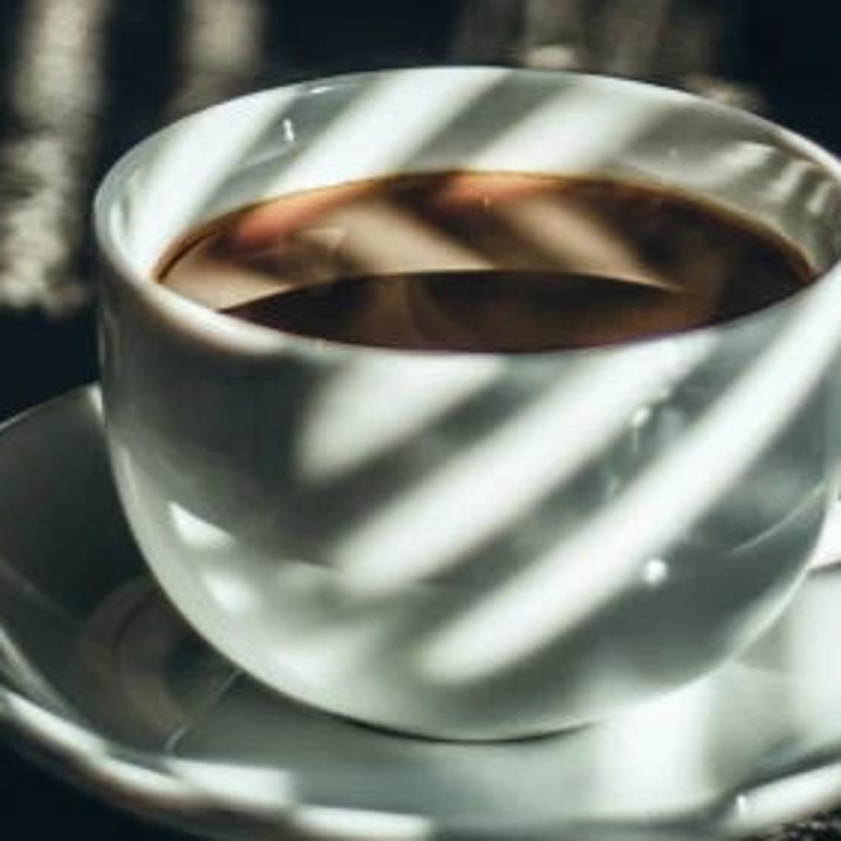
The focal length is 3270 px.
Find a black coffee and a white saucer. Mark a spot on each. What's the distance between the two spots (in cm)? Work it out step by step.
Black coffee: at (486, 261), depth ≈ 43.9 cm
White saucer: at (393, 800), depth ≈ 38.3 cm
Gap across the image ≈ 6.0 cm
Depth gap = 43.9 - 38.3 = 5.6 cm
Straight-line distance = √(gap across the image² + depth gap²) = √(6.0² + 5.6²) = 8.2 cm
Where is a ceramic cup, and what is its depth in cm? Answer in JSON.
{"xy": [516, 453], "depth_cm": 37.2}
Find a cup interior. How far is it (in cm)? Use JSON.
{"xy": [474, 139], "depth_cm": 45.8}
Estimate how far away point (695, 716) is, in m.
0.40
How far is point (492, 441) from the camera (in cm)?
37.1
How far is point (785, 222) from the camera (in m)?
0.44
